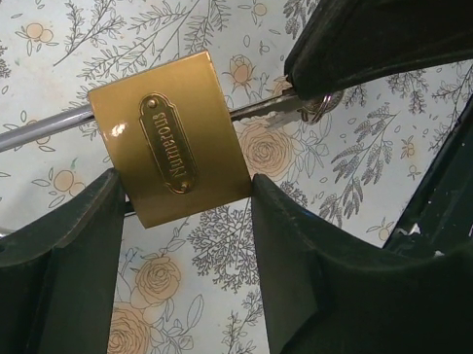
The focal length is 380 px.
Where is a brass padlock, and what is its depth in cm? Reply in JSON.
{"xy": [163, 117], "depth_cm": 13.2}
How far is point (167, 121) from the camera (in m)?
0.132
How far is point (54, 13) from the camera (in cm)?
23.8
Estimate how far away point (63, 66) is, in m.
0.236
